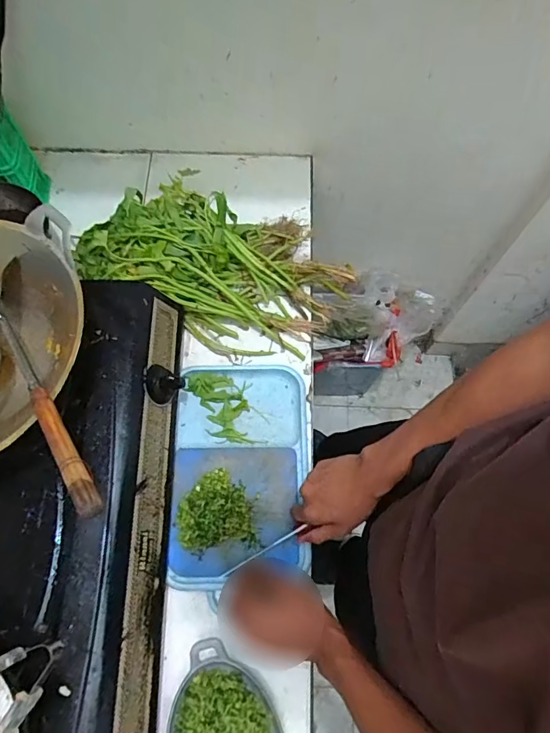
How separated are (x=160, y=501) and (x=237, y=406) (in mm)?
176

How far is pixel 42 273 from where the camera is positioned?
22.76 inches

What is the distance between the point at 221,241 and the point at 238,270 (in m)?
0.055

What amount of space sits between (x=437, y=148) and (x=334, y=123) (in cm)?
21.7

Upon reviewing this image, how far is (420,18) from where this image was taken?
2.299ft

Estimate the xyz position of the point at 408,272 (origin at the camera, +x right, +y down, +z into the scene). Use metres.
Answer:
(0.342, -0.241, 1.214)

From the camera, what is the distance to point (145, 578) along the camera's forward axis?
56.3 cm

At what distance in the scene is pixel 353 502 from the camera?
0.561 metres

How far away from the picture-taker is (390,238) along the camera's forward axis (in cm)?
113.0

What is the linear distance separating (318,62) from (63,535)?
0.760 meters

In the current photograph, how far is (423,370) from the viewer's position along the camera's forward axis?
5.407 feet

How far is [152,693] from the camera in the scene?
55.0cm

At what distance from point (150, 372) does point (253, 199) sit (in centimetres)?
39.8

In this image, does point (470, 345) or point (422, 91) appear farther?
point (470, 345)

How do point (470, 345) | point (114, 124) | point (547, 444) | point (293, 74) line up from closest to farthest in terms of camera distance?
point (547, 444) < point (293, 74) < point (114, 124) < point (470, 345)

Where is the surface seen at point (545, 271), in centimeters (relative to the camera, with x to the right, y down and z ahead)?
(63.9, -22.5, 112.5)

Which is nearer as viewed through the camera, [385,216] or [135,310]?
[135,310]

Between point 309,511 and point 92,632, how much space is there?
0.879 feet

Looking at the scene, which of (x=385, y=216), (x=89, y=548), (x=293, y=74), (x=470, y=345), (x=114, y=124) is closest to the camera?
(x=89, y=548)

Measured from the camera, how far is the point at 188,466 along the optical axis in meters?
0.663

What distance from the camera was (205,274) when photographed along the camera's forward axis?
74.4 cm

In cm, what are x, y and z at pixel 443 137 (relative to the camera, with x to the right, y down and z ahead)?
(31.5, -42.8, 89.1)
